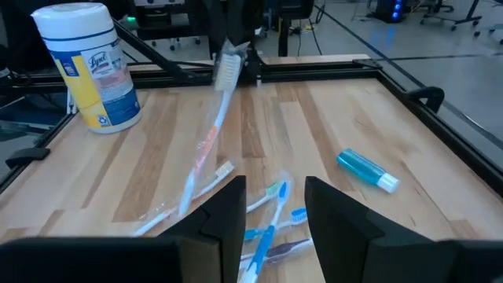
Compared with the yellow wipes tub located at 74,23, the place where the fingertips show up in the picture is lower.
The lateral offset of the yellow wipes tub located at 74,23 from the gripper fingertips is 28 cm to the left.
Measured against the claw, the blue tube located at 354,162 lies right.
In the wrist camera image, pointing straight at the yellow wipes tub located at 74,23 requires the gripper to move up.
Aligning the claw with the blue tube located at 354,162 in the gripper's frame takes 15 cm to the right and 11 cm down.
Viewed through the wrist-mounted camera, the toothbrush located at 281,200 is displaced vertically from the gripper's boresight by 13 cm down.
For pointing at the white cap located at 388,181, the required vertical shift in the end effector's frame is down.
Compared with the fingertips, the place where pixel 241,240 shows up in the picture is lower.
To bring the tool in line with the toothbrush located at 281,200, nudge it right.
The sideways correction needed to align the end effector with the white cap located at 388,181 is 18 cm to the right.
